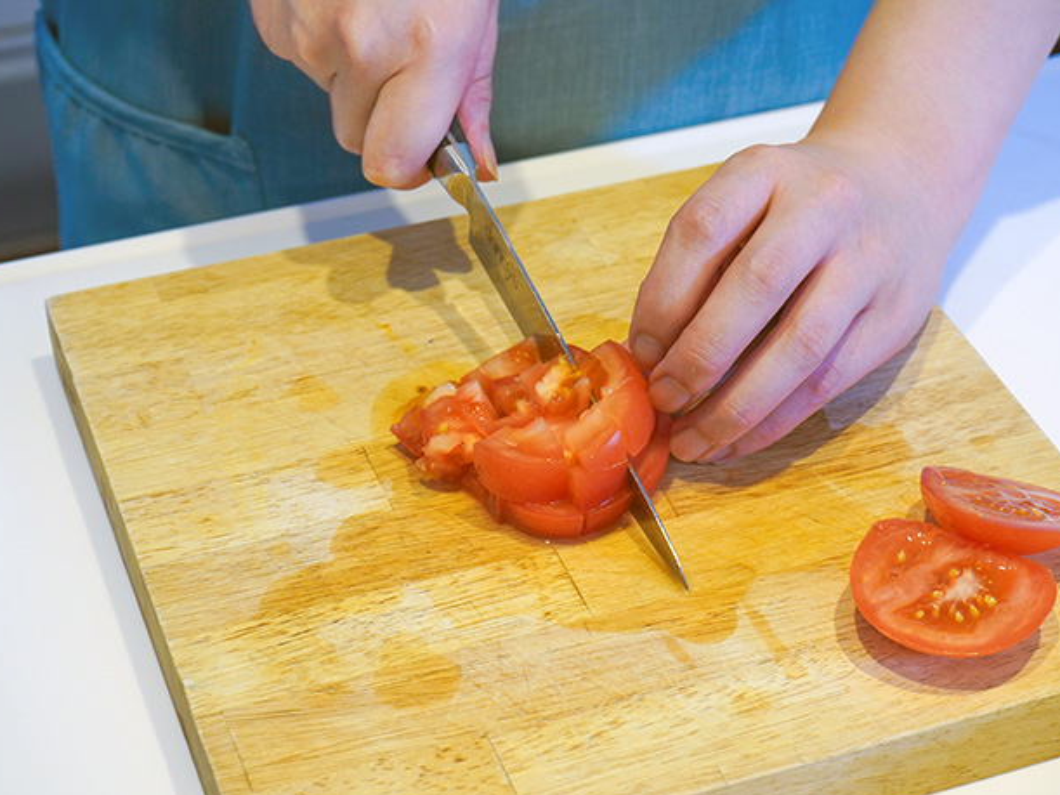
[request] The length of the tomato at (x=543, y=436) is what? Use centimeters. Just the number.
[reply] 7
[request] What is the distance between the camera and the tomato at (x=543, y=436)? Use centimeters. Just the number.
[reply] 56
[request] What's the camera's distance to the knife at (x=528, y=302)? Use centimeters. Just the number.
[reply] 60
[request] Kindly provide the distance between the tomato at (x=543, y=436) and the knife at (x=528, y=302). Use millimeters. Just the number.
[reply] 54
